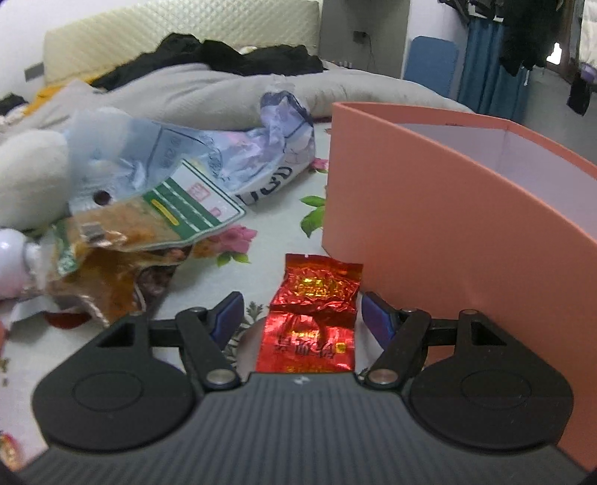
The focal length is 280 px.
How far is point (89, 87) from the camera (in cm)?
57.4
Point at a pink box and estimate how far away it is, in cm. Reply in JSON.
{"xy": [457, 211], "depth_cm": 9.8}
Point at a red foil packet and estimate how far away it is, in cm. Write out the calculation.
Location: (309, 322)
Edge pixels: (269, 312), (355, 318)
Span in pixels = √((355 − 269)² + (318 − 312)²) = 86 px
Physical span ≈ 5.1 cm
Distance = focal length × physical span / span in pixels = 280 × 5.1 / 86 = 16.6 cm
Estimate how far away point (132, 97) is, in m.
0.357
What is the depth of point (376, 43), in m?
1.623
